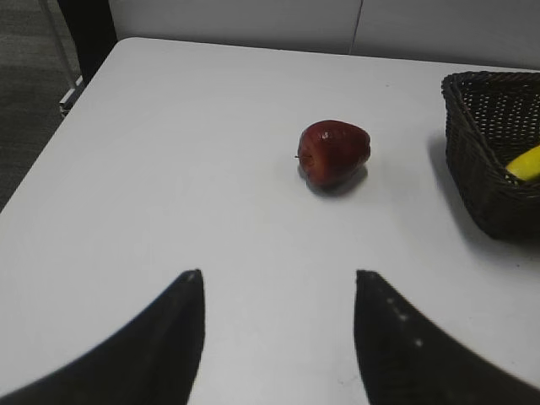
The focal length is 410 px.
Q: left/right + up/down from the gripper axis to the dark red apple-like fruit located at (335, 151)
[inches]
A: The sideways and vertical offset from the gripper's axis to the dark red apple-like fruit located at (335, 151) is 2.5 in to the right and 1.8 in down.
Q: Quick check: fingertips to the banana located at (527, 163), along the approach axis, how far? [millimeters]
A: That'd be 334 mm.
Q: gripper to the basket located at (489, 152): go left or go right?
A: Confirmed: right.
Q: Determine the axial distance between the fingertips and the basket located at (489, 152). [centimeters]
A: About 28.1 cm.
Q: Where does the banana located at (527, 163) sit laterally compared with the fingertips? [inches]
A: Roughly 10.7 in to the right for the banana located at (527, 163).
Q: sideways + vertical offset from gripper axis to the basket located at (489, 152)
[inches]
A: To center the basket located at (489, 152) on the tool axis, the gripper moves 7.9 in to the right and 1.2 in down.
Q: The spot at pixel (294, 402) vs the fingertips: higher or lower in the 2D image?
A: The spot at pixel (294, 402) is lower in the 2D image.
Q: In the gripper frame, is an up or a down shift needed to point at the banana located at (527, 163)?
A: To aim directly at the banana located at (527, 163), the end effector must shift, in its own frame, down.
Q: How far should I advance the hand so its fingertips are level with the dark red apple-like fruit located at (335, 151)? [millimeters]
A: 337 mm.
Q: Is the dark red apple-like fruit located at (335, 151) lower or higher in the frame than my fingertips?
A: The dark red apple-like fruit located at (335, 151) is higher in the frame.
